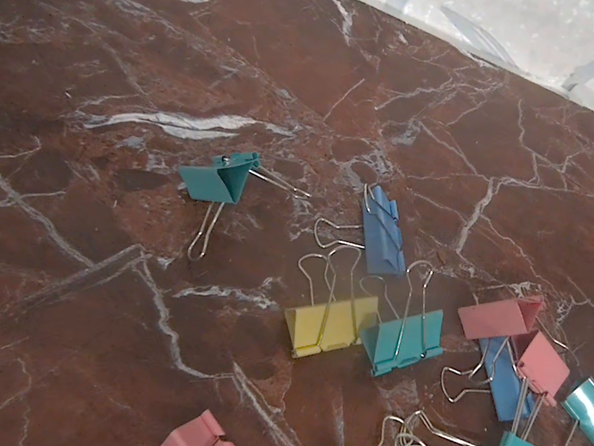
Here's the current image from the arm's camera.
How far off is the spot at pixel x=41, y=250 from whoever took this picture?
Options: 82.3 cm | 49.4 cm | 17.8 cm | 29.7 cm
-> 29.7 cm
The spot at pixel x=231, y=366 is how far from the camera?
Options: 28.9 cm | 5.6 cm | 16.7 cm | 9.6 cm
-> 28.9 cm
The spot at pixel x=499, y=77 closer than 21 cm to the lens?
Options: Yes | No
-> No
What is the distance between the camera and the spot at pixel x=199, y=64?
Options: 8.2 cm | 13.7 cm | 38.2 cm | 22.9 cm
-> 38.2 cm
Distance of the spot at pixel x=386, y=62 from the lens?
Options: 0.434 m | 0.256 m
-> 0.434 m
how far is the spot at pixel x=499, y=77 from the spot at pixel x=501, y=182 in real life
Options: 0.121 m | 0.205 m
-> 0.121 m
